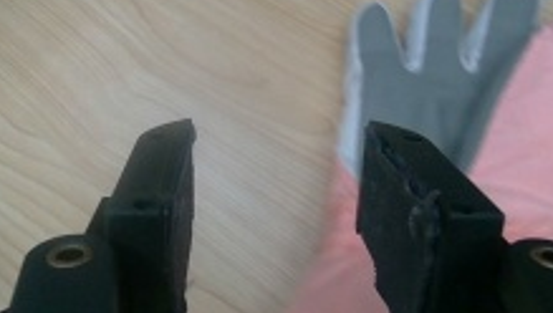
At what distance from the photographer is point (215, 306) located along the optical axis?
8.74 inches

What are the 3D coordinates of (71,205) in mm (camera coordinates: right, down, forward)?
(-92, 22, 238)

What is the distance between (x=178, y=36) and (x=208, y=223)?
0.358ft

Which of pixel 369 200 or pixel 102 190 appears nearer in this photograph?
pixel 369 200

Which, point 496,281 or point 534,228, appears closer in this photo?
point 496,281

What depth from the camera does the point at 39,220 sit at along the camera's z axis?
0.765 feet

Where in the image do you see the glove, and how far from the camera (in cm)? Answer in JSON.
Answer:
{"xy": [460, 132], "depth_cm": 23.1}

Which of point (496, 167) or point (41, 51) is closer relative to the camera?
point (496, 167)

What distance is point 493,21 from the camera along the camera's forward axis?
0.894 feet

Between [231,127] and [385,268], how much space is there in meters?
0.181

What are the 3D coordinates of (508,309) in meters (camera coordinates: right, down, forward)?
(0.028, 0.018, 0.070)

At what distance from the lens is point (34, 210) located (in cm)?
23.5

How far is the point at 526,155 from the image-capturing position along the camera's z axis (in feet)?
0.703

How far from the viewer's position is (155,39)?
0.288 meters

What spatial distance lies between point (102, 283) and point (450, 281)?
0.151 ft

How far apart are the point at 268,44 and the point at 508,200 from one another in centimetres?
14.3

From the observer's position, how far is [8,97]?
26.3 cm

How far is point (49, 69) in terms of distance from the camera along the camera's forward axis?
273 millimetres
